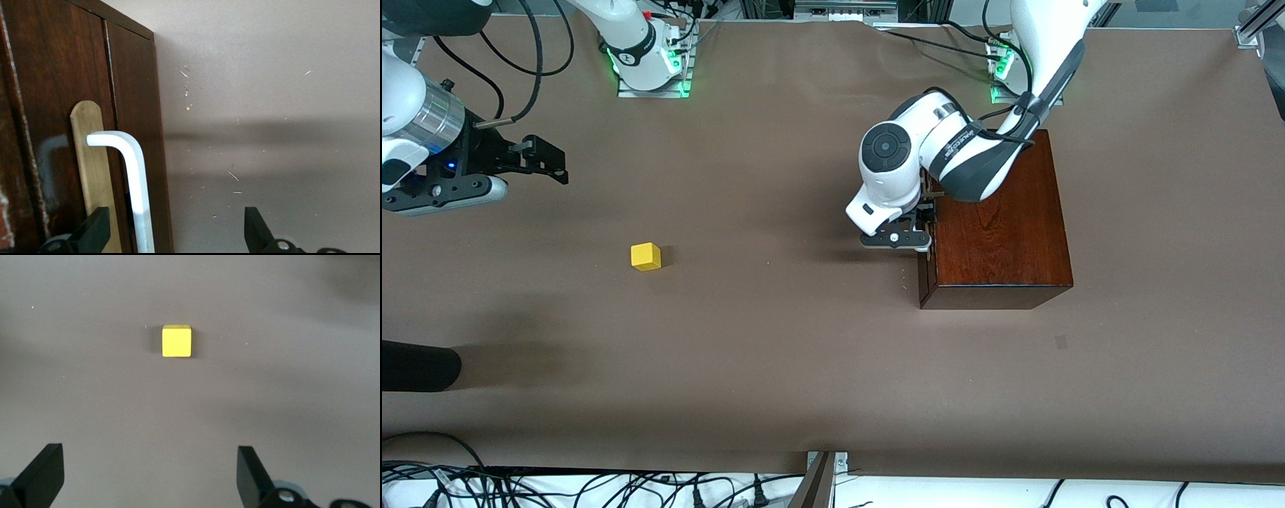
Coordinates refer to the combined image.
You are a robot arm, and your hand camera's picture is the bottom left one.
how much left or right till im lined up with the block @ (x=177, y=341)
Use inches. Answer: 0.9 in right
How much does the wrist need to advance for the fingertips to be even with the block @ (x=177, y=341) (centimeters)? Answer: 35.7 cm
